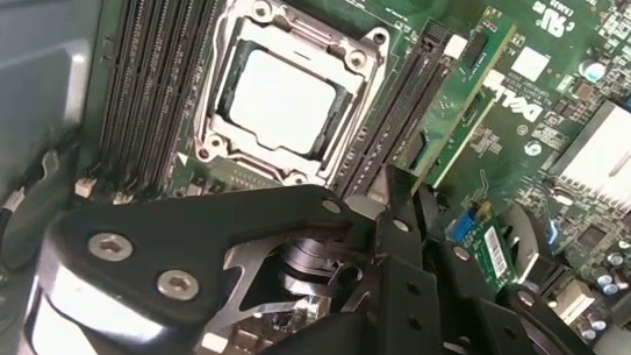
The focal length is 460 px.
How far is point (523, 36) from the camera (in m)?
0.204
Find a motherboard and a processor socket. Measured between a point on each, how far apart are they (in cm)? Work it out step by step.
Motherboard: at (551, 84), depth ≈ 21.5 cm
Processor socket: at (295, 86), depth ≈ 21.5 cm
Gap across the image ≈ 12.0 cm
Depth gap = 21.5 - 21.5 = 0.0 cm
Straight-line distance = sqrt(gap across the image^2 + depth gap^2) = sqrt(12.0^2 + 0.0^2) = 12.0 cm
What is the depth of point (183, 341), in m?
0.072
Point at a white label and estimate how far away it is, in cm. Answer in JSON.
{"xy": [492, 240], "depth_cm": 21.8}
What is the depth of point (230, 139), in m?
0.234
